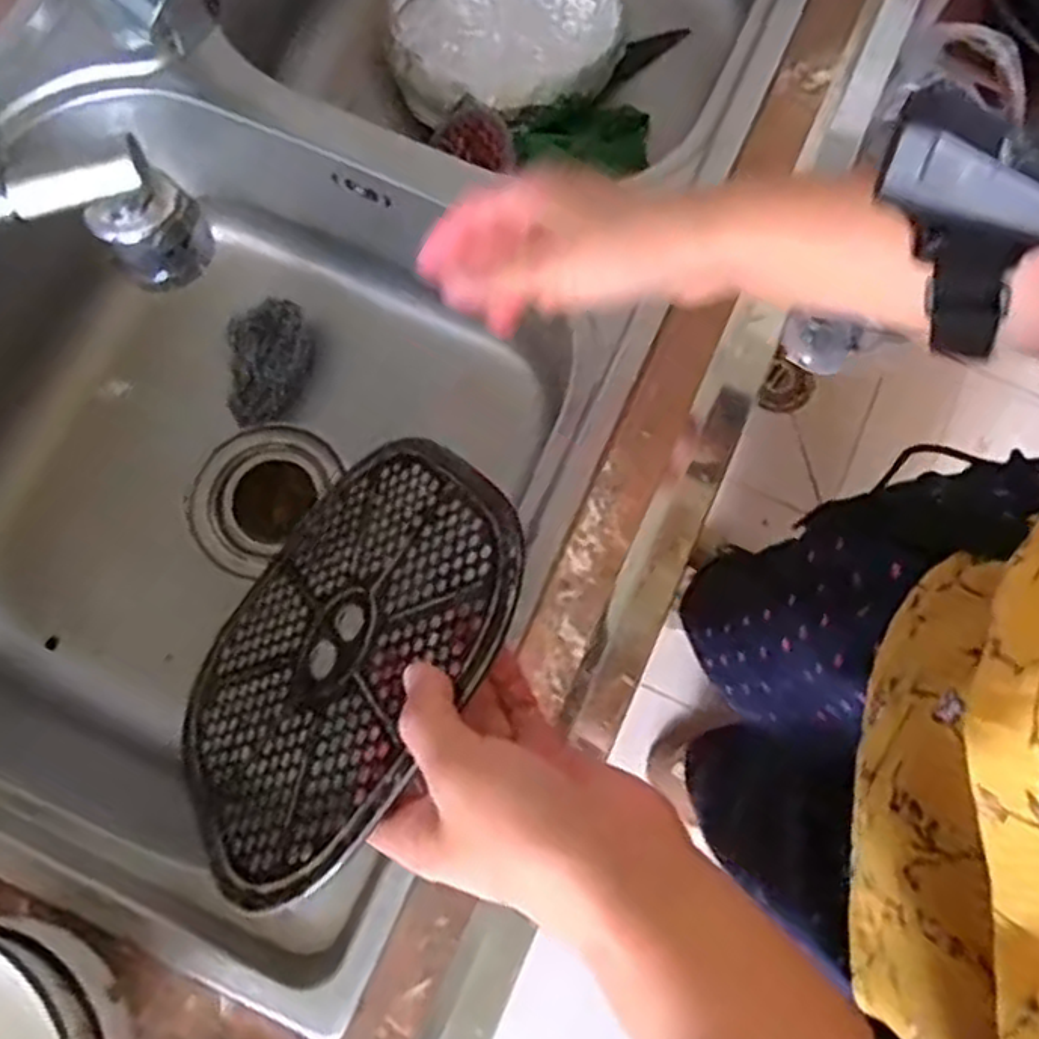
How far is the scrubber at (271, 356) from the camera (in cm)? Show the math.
Endpoints: (269, 298), (269, 426)
Physical size ≈ 9.2 cm
Size in the image = 426 − 298 = 128 px
Focal length ≈ 920 px
Distance from the camera = focal length × physical size ÷ size in the image = 920 × 9.2 ÷ 128 = 66.1 cm
